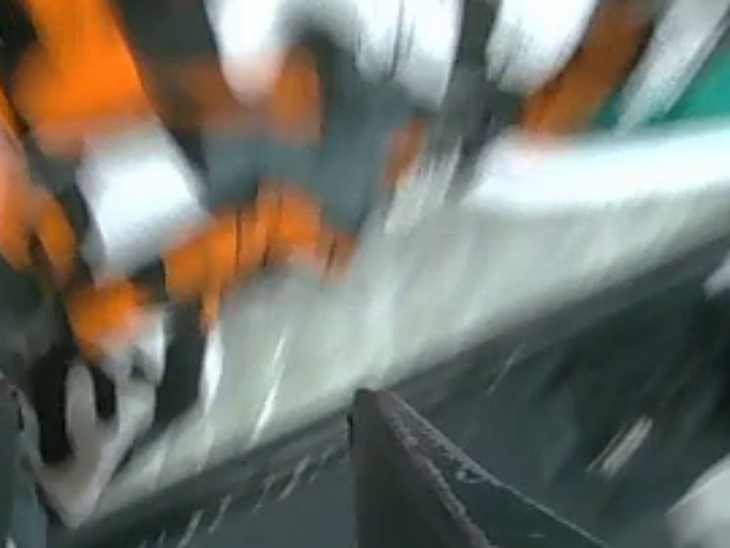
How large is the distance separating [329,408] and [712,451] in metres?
0.187

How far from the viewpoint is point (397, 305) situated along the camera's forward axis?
0.392m

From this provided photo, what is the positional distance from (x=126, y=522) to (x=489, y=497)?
0.810 ft

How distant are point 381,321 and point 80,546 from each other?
5.24 inches

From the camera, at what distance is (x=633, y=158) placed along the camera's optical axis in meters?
0.341

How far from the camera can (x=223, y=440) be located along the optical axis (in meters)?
0.349

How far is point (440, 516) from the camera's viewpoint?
97 millimetres

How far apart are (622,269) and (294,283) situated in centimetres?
15.6

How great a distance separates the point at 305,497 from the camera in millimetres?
362

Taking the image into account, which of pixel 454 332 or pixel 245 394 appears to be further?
pixel 454 332

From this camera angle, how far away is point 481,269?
41.4cm

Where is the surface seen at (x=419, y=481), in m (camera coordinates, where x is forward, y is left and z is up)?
(0.107, -0.005, -0.021)

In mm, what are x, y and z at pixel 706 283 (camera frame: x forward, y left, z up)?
(480, -146, -4)

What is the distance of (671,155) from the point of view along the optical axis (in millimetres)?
351

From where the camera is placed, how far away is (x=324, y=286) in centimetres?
37.4

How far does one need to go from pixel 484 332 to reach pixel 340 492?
0.086 metres

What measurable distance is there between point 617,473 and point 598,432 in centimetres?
1.9

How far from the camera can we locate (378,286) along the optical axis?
0.387 metres

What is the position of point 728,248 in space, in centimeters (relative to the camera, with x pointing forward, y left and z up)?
(49.2, -15.9, 1.1)
